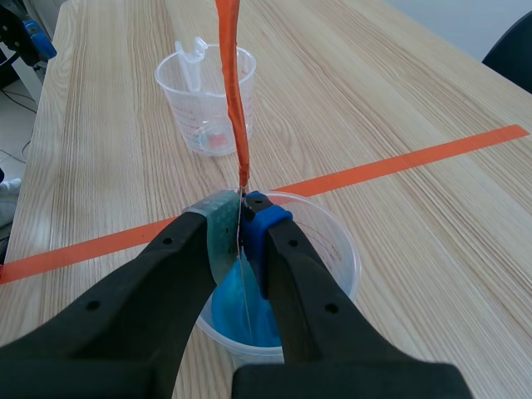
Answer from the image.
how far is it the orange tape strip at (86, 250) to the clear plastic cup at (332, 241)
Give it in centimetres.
21.5 cm
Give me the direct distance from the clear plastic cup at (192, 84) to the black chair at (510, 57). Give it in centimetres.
47.3 cm
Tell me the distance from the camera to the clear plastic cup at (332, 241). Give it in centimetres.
27.8 cm
